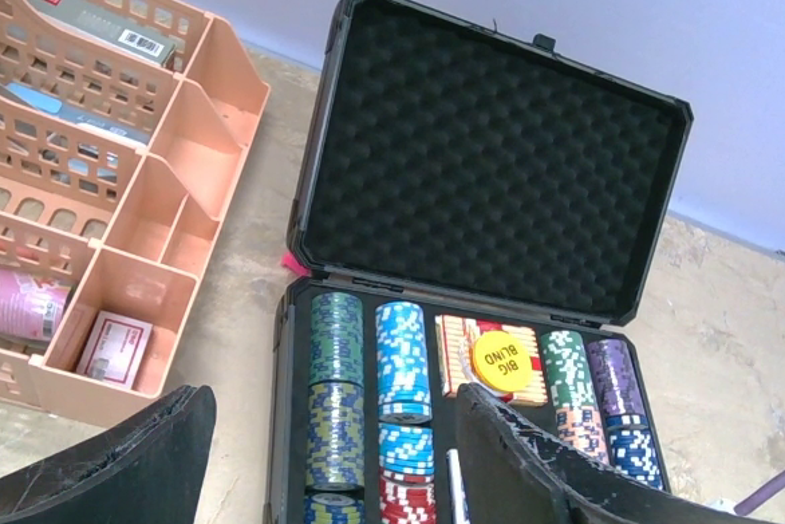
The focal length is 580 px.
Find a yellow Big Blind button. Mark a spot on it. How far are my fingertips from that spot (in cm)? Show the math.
Where the fingertips would meet: pixel (332, 398), depth ≈ 14.8 cm
Yellow Big Blind button: pixel (501, 361), depth ≈ 43.6 cm
Ahead = object depth - fingertip depth = 43.6 - 14.8 = 28.8 cm
Right of the fingertips ≈ 11.3 cm
Down from the fingertips ≈ 2.1 cm
Straight-line distance = √(ahead² + right² + down²) = √(28.8² + 11.3² + 2.1²) = 31.0 cm
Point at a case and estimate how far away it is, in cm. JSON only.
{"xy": [493, 154], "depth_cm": 48.2}
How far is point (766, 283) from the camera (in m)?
0.766
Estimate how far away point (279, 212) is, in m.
0.517
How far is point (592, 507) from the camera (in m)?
0.069
